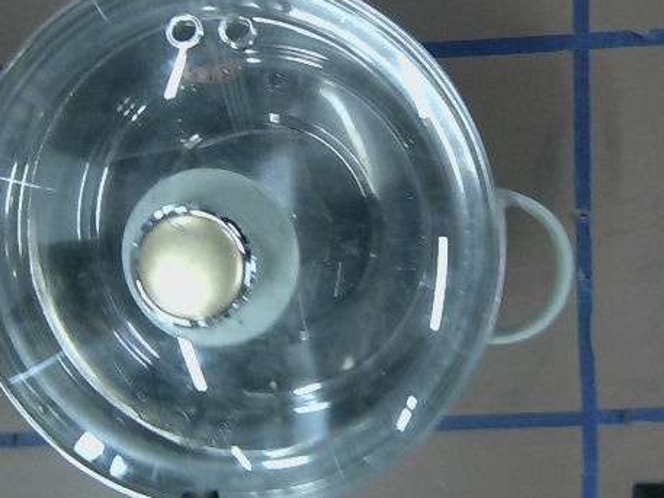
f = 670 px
**Question:** In this picture, how far from the camera is the surface at (148, 395)? Reply in plain English.
**Answer:** 33.2 centimeters from the camera.

**Question:** Quick one: depth of the surface at (89, 479)? Reply in plain English.
**Answer:** About 46.1 centimeters.

**Question:** What's the z-distance of the surface at (41, 259) from the camera? Reply in plain English.
**Answer:** 32.2 centimeters, roughly.

**Question:** How far from the surface at (148, 395) is the surface at (410, 447)? Reply in plain English.
**Answer:** That's roughly 12.9 centimeters.

**Question:** i need the depth for the surface at (410, 447)
Reply in plain English.
**Answer:** 30.1 centimeters, roughly.

**Question:** How far is the surface at (317, 484) from me, looking through this camera? Reply in plain English.
**Answer:** Maybe 30.5 centimeters.

**Question:** Any idea how far the surface at (89, 479) is from the surface at (98, 108)? Reply in plain English.
**Answer:** The distance is about 26.8 centimeters.

